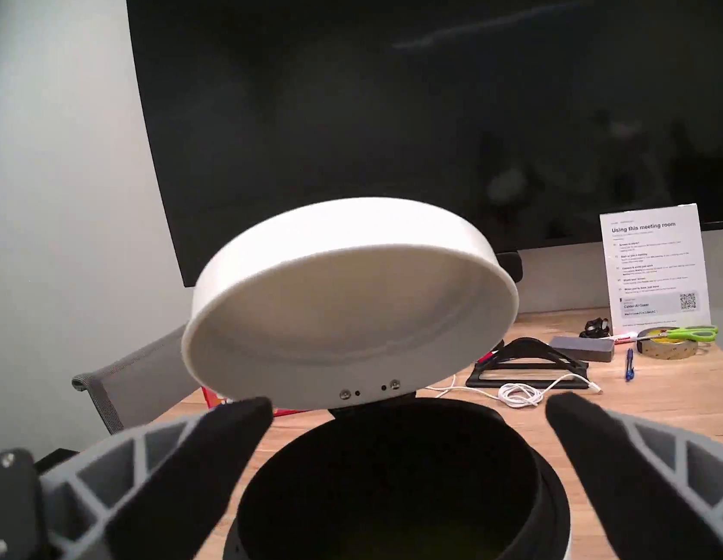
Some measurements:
Q: Range to the spot at pixel (198, 104)?
(A) 118.2 cm
(B) 34.1 cm
(C) 78.1 cm
(D) 51.6 cm
A: (A) 118.2 cm
Q: Compute the depth of the spot at pixel (715, 77) in camera coordinates.
(A) 72.2 cm
(B) 128.5 cm
A: (A) 72.2 cm
Q: Need depth of the spot at pixel (24, 429) from the camera.
(A) 686.1 cm
(B) 128.5 cm
(C) 392.5 cm
(D) 224.6 cm
A: (D) 224.6 cm
Q: Is the spot at pixel (253, 153) more in the foreground than the spot at pixel (617, 505)?
(A) No
(B) Yes
A: (A) No
